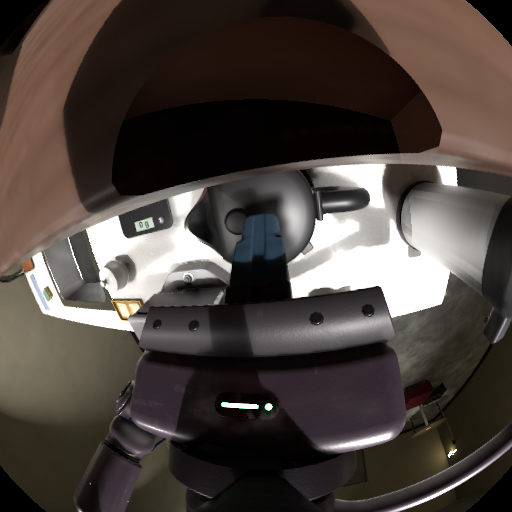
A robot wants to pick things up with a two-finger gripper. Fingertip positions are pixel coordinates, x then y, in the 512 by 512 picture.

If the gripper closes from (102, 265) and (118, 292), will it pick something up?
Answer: Yes

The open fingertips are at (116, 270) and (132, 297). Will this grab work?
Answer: No

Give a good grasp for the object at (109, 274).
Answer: [[102, 265], [118, 292]]

